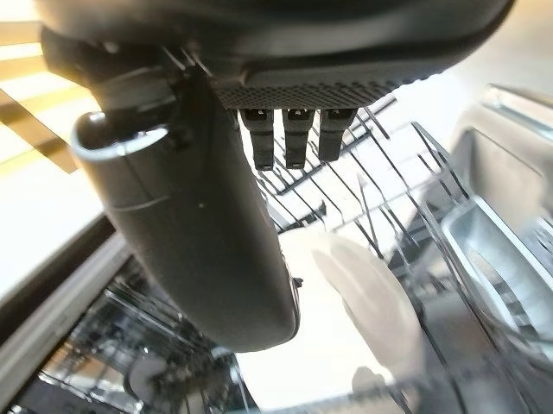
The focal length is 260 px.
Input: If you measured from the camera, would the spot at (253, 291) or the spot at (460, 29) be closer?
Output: spot at (460, 29)
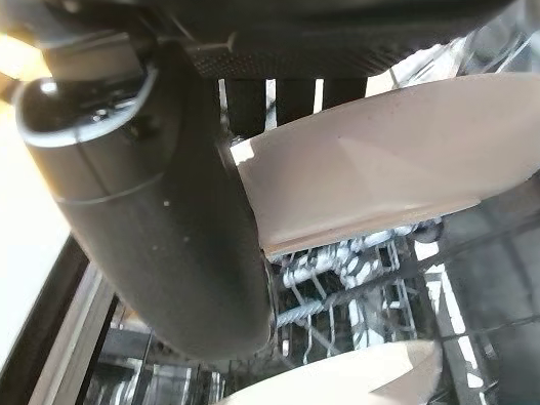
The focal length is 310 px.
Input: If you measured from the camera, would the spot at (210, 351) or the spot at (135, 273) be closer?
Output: spot at (135, 273)
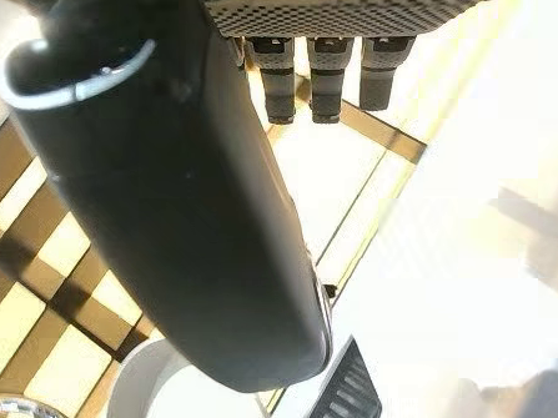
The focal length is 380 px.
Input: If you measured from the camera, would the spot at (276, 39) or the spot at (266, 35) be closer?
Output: spot at (266, 35)
